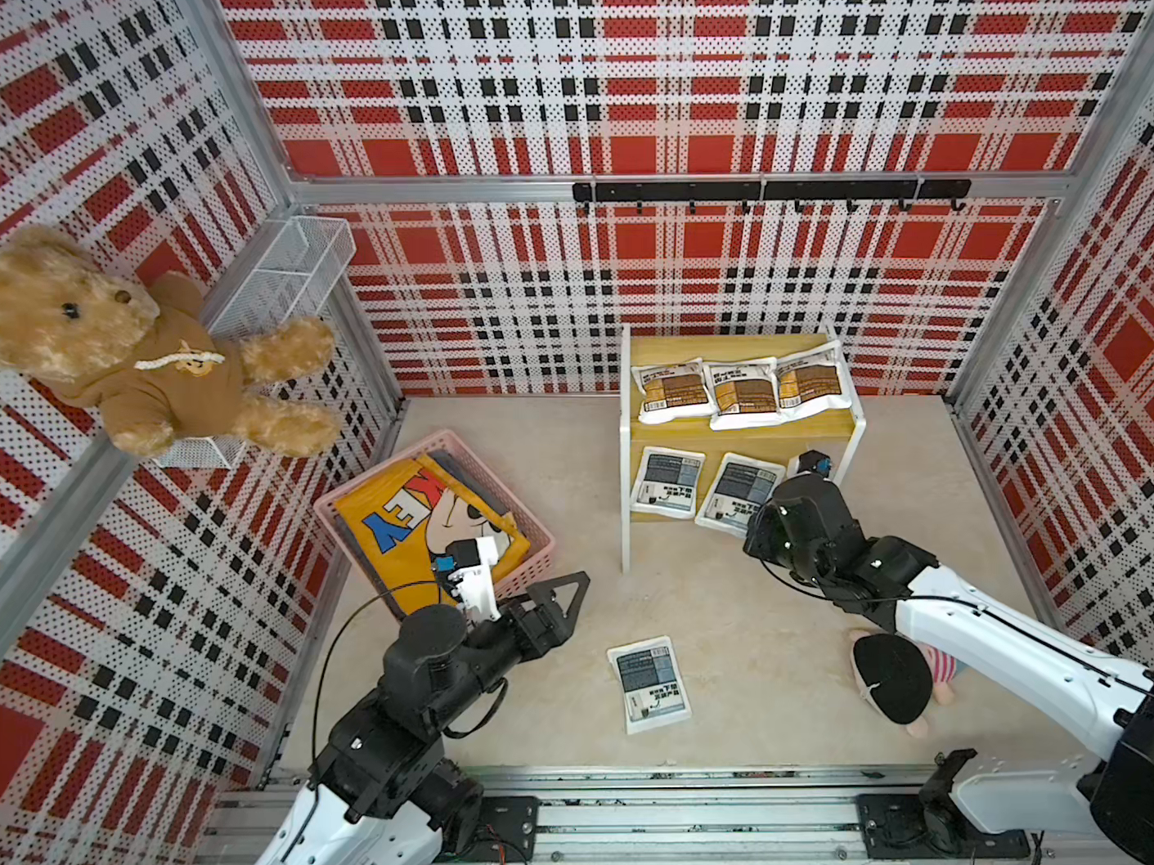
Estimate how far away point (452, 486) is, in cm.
99.2
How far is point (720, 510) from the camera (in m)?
0.85
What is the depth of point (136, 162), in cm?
66.4
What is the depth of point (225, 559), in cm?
79.4
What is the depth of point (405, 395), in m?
1.28
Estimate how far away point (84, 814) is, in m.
0.59
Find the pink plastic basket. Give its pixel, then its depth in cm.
(446, 446), 108.9 cm
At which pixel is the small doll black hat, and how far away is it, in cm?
(896, 681), 77.8 cm
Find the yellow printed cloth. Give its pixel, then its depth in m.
(397, 522), 0.953 m
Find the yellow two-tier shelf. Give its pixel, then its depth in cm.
(711, 418), 73.0 cm
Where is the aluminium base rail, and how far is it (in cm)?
(853, 839), 74.7 cm
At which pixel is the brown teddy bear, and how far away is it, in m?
(154, 361), 0.556 m
